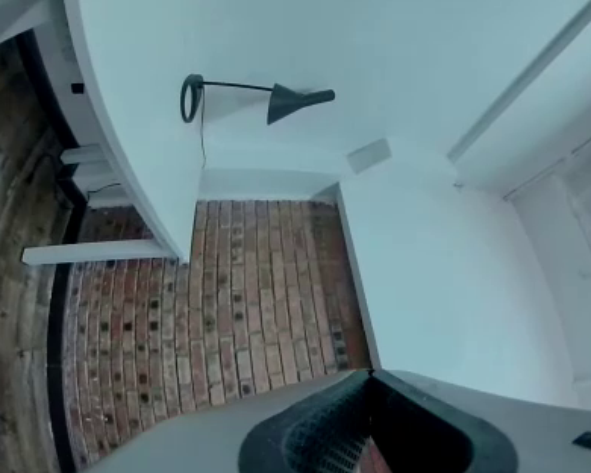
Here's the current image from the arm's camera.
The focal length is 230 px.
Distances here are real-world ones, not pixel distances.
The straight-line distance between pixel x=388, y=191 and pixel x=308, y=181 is 42 centimetres.
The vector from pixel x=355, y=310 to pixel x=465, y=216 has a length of 94 centimetres.
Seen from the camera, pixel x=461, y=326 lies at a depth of 80 centimetres.
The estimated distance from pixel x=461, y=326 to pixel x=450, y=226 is 58 centimetres.
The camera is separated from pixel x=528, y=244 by 116 centimetres.
